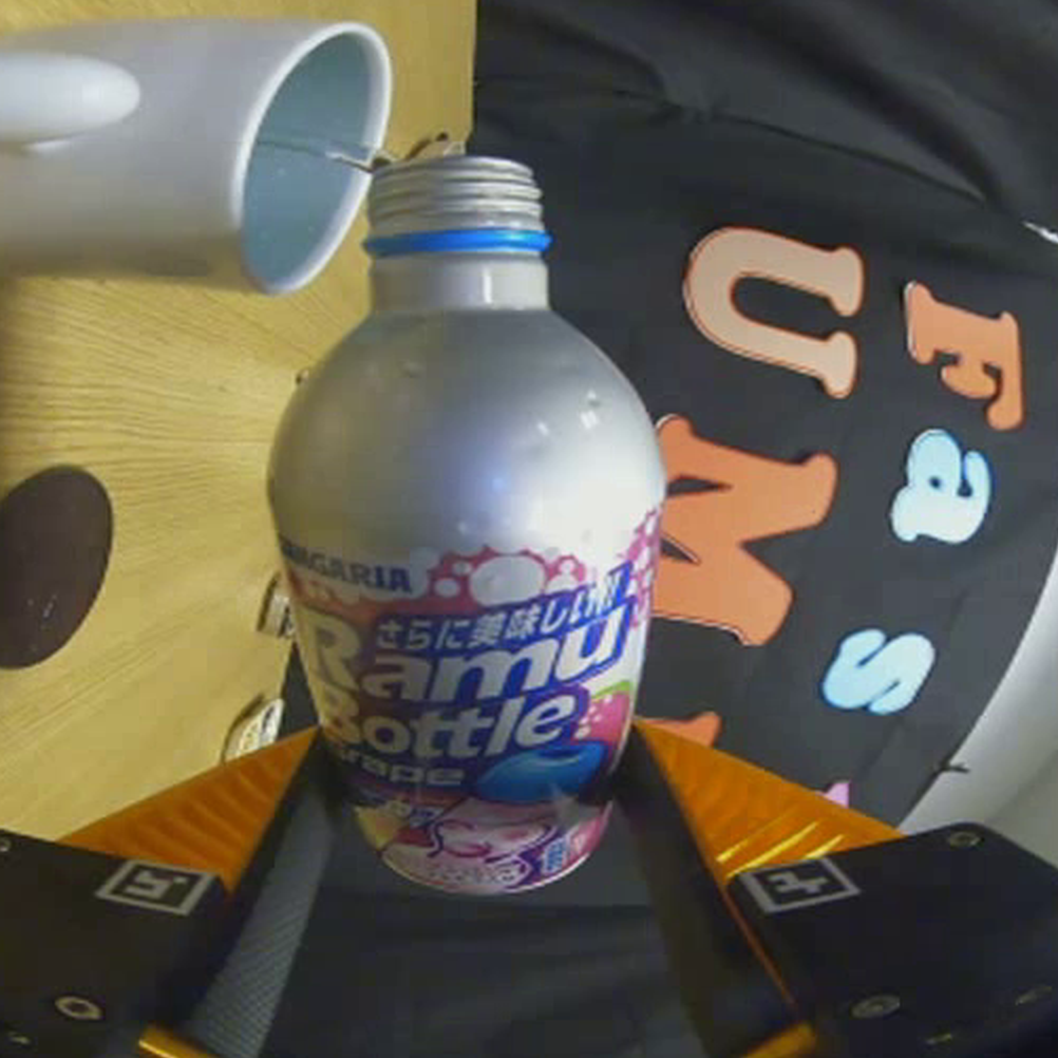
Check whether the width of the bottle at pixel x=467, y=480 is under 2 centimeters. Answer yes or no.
No
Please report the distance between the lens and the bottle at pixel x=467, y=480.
About 8.4 centimeters
